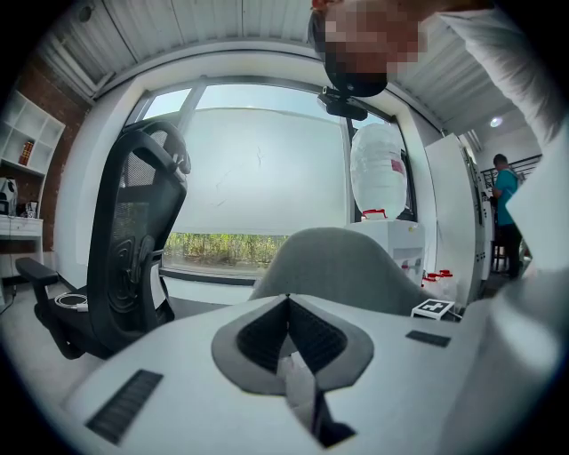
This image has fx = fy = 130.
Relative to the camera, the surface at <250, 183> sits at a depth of 1.018 meters.
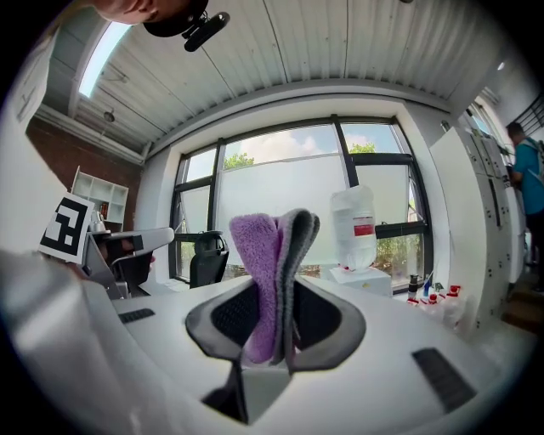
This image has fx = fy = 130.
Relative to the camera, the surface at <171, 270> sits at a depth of 1.606 meters.
